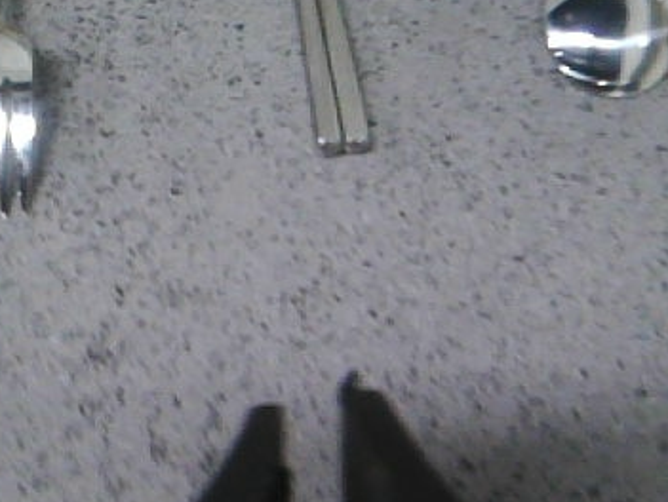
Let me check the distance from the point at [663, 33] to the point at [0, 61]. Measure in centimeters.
Around 17.8 centimeters
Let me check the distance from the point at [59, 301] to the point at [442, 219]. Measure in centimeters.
Around 9.6 centimeters
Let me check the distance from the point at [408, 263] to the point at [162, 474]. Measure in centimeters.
Around 7.7 centimeters
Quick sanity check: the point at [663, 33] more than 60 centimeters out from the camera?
No
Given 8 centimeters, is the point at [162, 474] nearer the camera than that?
No
